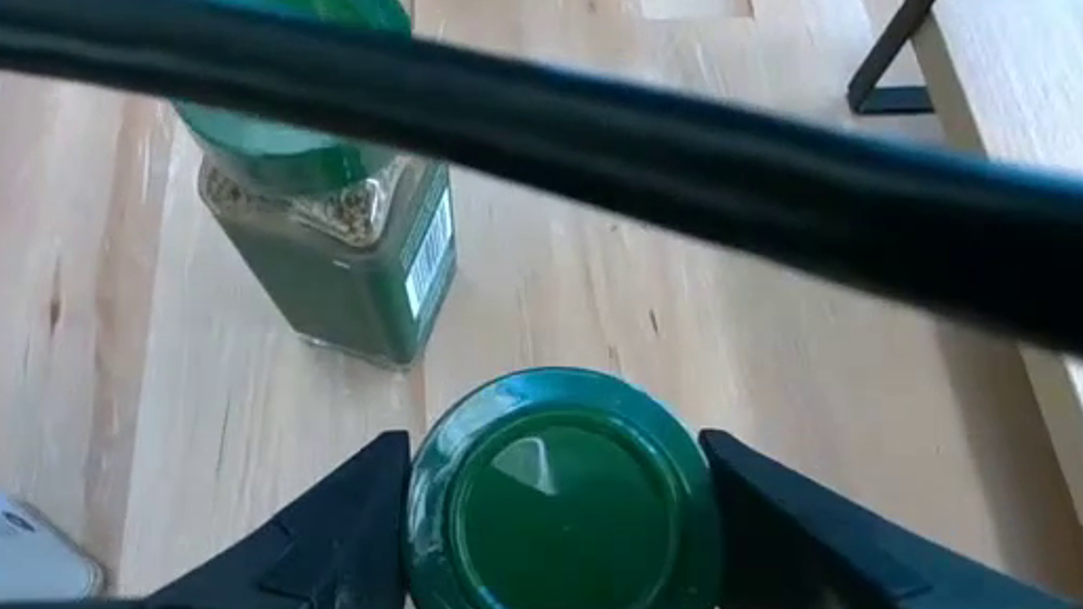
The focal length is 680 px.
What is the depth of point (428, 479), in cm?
9.1
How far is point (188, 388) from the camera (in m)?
0.211
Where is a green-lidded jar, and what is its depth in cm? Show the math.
Position in the image: (565, 529)
Endpoints: (407, 536), (721, 536)
Span in pixels = 721 − 407 = 314 px
Actual span ≈ 4.1 cm
Depth = focal length × actual span ÷ span in pixels = 680 × 4.1 ÷ 314 = 8.9 cm
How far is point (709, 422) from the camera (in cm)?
20.8
